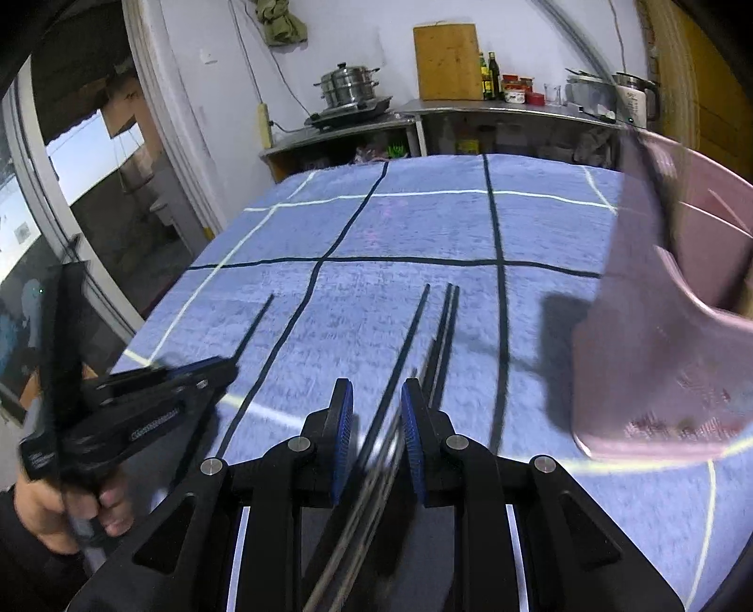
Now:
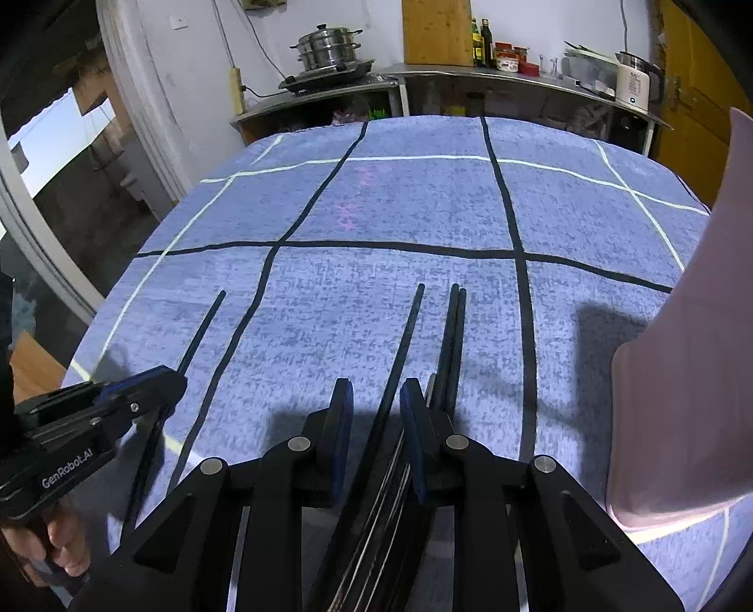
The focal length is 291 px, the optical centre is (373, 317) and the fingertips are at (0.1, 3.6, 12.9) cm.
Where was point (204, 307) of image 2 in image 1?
[260, 305]
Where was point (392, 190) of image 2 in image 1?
[408, 219]
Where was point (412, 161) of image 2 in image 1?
[424, 196]
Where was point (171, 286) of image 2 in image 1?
[230, 290]
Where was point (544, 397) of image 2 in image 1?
[515, 354]
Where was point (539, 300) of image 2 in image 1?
[513, 291]
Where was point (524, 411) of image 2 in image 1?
[499, 362]
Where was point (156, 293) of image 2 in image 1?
[216, 295]
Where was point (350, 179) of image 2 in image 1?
[376, 211]
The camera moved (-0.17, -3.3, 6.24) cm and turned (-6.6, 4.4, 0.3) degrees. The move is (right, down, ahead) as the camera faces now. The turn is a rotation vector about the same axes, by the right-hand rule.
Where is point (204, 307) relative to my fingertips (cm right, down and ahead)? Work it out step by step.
Same point in image 1: (260, 305)
Lens distortion: large, but it has little effect on this depth
With the camera's turn undone = (260, 305) rotated by (6.6, -4.4, -0.3) degrees = (232, 271)
Disparity in y = 271 - 307 = -36 px
Pixels from centre = 271 - 317 = -46 px
Depth = (focal length · move down - pixels from centre · move ahead) / disparity = (291 · (-3.3) - (-46) · 6.24) / (-36) = (-960.3 - (-287.04)) / (-36) = -673.26 / (-36) = 18.7 cm
Right of the camera ≈ -12.4 cm
Down from the camera ≈ -0.7 cm
From the fingertips = (right, down, depth) - fingertips = (-12.4, -0.7, 18.7) - (0.1, 3.6, 12.9) = (-12.5, -4.3, 5.8) cm
Between the fingers? no
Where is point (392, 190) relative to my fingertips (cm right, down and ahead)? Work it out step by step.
Same point in image 1: (408, 219)
Lens distortion: small
With the camera's turn undone = (408, 219) rotated by (6.6, -4.4, -0.3) degrees = (386, 181)
Disparity in y = 181 - 190 = -9 px, too small to triangulate
Depth by eye ≈ 22.7 cm
Right of the camera ≈ 1.5 cm
Down from the camera ≈ -10.6 cm
From the fingertips = (right, down, depth) - fingertips = (1.5, -10.6, 22.7) - (0.1, 3.6, 12.9) = (1.4, -14.2, 9.8) cm
Between the fingers? no
